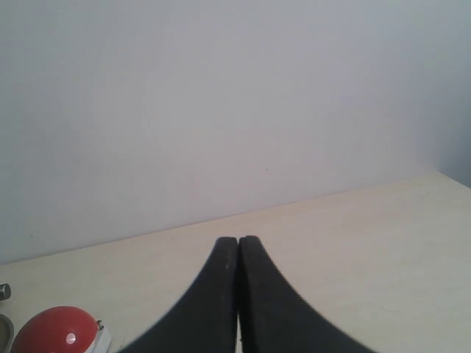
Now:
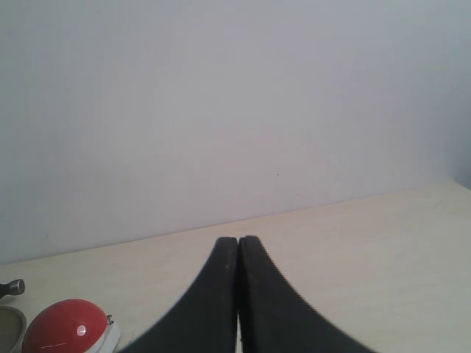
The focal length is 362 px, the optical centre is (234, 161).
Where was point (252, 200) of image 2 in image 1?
[241, 196]
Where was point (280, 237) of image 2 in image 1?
[270, 233]
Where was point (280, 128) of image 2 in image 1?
[269, 123]
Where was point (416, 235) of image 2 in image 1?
[405, 228]
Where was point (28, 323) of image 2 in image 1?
[16, 330]
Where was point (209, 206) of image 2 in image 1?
[198, 203]
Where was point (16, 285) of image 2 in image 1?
[2, 290]
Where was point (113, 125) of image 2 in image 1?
[97, 123]
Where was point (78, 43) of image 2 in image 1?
[57, 38]
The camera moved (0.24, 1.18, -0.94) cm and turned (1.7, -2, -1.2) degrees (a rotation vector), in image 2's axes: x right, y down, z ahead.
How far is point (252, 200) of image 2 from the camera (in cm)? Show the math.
Same point in image 1: (241, 196)
Lens distortion: small
With the camera's turn undone = (241, 196) rotated by (-1.7, 2, 1.2) degrees = (253, 207)
Shift in y = 207 - 200 = 7 px, too small to triangulate
Depth by eye ≈ 64.6 cm
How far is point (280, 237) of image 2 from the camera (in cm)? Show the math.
Same point in image 1: (270, 233)
Lens distortion: small
With the camera's turn undone = (270, 233) rotated by (-1.7, 2, 1.2) degrees = (281, 245)
Shift in y = 245 - 237 = 8 px, too small to triangulate
Depth by eye ≈ 60.1 cm
